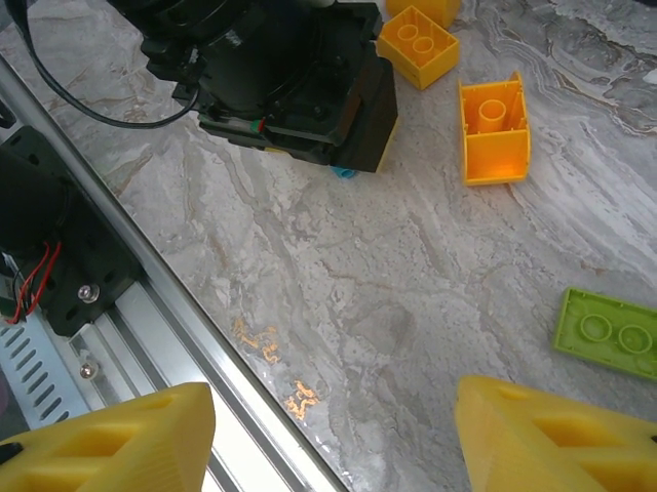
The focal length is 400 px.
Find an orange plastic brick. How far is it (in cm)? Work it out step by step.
Location: (421, 50)
Edges: (389, 23), (446, 71)
Apparent span = sqrt((446 - 389)^2 + (71 - 23)^2) = 75 px
Physical span ≈ 5.2 cm
Distance = focal length * physical span / apparent span = 400 * 5.2 / 75 = 27.7 cm
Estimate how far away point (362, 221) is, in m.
0.248
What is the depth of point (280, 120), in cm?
16.5
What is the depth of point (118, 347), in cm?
26.0
